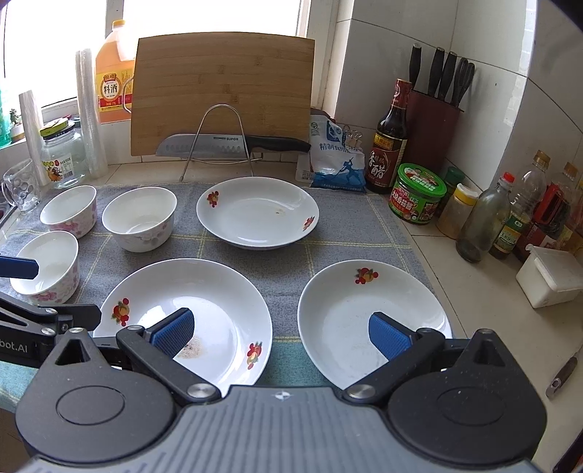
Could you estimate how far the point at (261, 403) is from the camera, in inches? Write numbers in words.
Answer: two inches
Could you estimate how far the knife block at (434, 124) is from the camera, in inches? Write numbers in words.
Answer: eighteen inches
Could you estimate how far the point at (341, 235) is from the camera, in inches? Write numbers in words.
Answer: seventeen inches
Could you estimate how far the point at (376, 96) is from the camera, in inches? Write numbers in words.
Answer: twenty inches
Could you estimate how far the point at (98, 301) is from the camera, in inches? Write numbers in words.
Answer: eleven inches
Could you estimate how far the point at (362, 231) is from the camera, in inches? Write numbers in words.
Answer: seventeen inches
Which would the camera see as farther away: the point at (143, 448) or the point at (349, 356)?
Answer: the point at (349, 356)
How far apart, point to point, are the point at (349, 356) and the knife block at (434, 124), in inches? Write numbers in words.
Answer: nineteen inches
